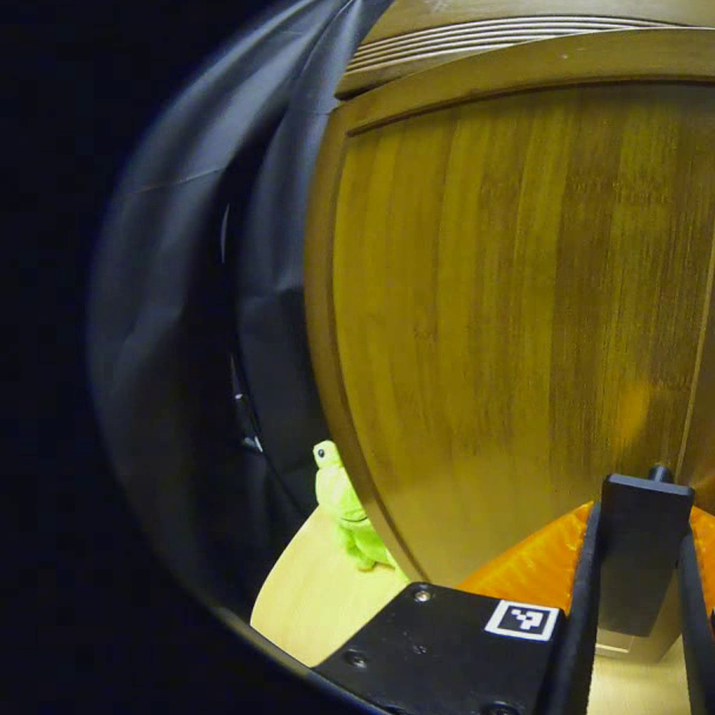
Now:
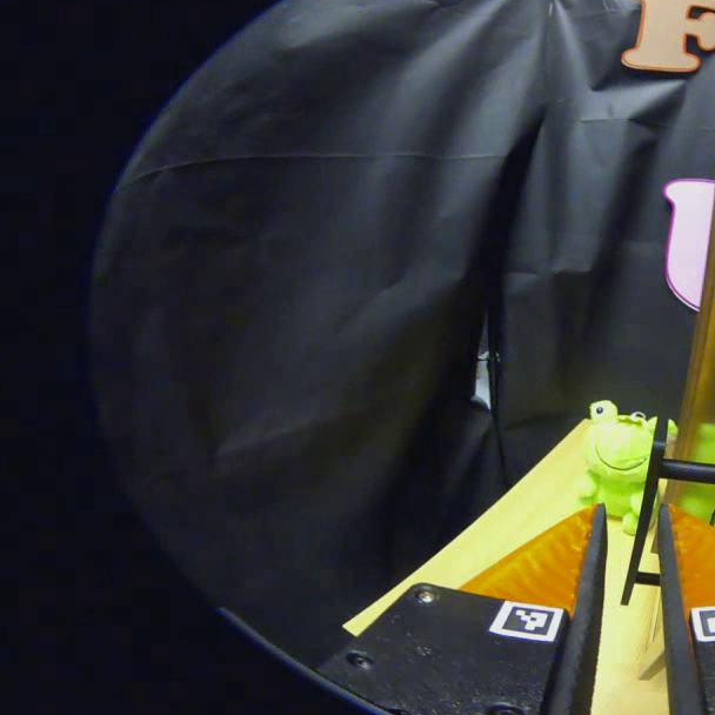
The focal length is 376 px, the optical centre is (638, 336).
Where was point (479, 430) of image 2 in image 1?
[260, 475]
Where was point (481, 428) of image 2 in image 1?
[261, 473]
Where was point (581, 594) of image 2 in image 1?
on the gripper
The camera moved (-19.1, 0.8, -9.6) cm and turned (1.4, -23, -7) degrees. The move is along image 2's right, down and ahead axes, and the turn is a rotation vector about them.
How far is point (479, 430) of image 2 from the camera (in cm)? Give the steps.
Same point in image 1: (260, 475)
Lens distortion: too large to triangulate
Depth ≈ 66.1 cm
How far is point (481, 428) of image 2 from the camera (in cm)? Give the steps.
Same point in image 1: (261, 473)
Lens distortion: too large to triangulate
Depth ≈ 66.4 cm
